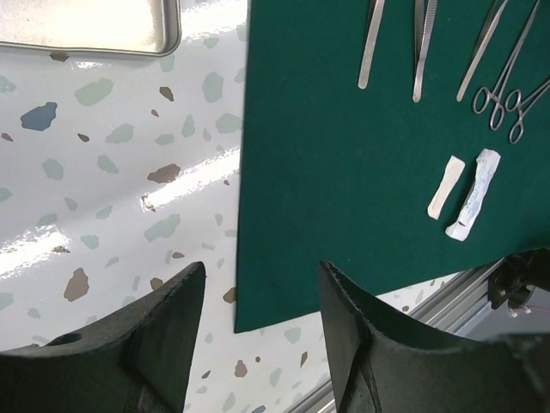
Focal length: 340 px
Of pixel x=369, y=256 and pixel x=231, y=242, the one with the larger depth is pixel x=369, y=256.
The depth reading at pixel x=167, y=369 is 9.3 cm.
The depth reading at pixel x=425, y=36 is 28.8 cm.
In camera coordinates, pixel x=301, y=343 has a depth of 33.2 cm.
